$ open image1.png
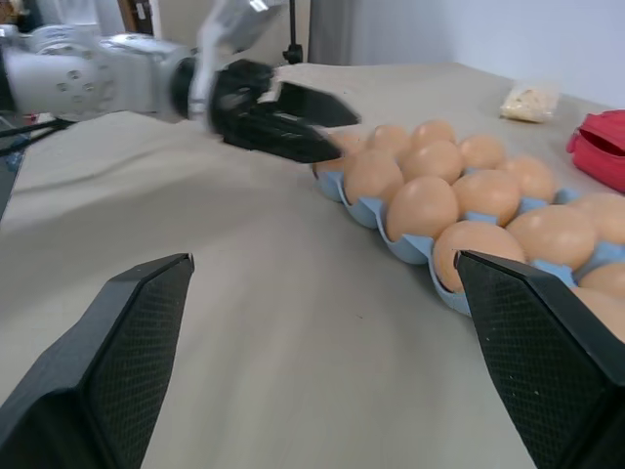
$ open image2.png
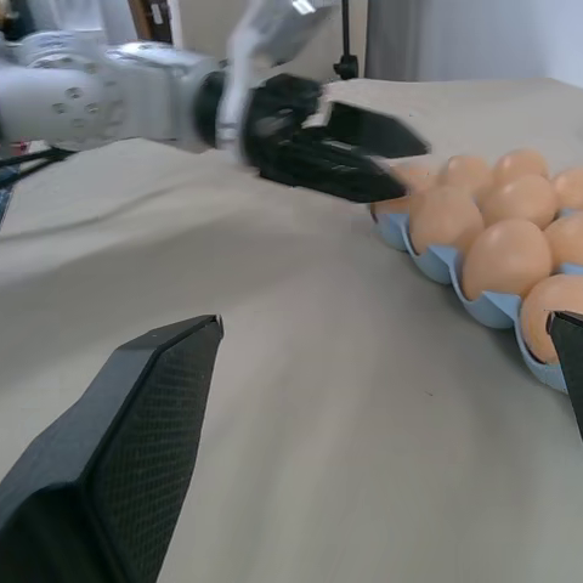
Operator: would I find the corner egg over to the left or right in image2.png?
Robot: Right
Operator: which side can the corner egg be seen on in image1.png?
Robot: Right
